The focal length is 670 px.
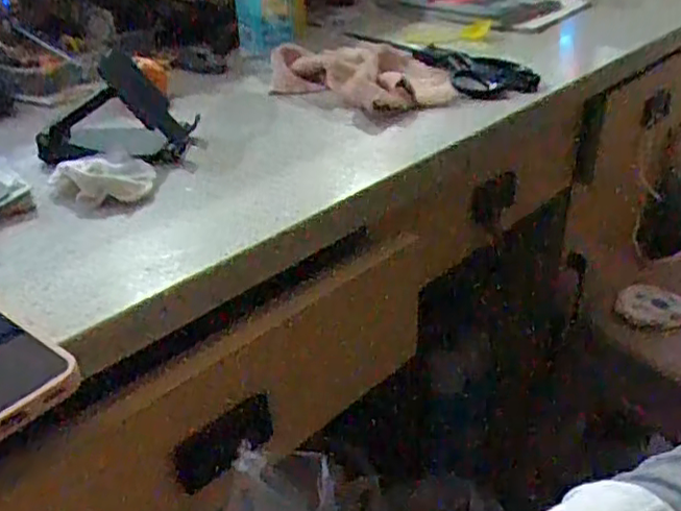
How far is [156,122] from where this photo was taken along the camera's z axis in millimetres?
554

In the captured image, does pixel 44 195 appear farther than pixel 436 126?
No

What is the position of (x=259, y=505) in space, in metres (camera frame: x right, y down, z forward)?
(-0.057, 0.174, 0.465)

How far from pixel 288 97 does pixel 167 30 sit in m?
0.19

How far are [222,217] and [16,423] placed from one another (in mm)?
224

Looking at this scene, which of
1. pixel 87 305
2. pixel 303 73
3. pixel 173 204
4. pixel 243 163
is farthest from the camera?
pixel 303 73

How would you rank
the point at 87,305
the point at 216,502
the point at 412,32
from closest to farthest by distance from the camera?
the point at 87,305
the point at 216,502
the point at 412,32

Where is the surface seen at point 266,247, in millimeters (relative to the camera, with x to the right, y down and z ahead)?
(-51, -5, 461)

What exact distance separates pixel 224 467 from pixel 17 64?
51.8cm

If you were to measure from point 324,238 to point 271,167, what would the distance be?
0.334 ft

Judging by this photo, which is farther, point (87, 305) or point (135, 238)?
point (135, 238)

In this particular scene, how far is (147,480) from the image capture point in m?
0.42

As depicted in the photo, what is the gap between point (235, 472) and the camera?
450 millimetres

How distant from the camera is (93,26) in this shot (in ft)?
2.73

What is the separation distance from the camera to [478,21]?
866mm

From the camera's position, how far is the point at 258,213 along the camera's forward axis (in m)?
0.49

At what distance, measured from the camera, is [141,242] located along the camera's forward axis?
0.46 meters

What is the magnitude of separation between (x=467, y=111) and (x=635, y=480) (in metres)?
0.41

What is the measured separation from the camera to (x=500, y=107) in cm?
64.5

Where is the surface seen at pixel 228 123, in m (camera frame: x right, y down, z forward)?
(-0.107, -0.126, 0.637)

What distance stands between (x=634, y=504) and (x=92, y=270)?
1.085 feet

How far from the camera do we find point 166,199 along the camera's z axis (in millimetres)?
510
